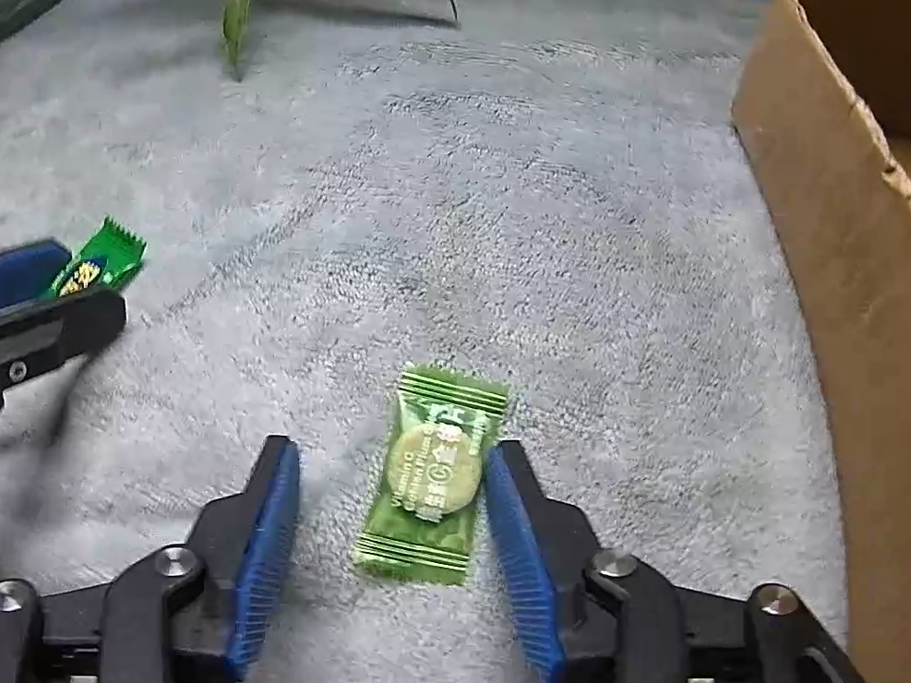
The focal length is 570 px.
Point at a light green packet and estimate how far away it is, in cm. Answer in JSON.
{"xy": [447, 420], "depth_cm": 13.0}
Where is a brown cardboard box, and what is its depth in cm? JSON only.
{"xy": [857, 149], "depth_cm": 8.5}
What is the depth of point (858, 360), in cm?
9.7
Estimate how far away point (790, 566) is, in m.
0.101
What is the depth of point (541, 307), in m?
0.140
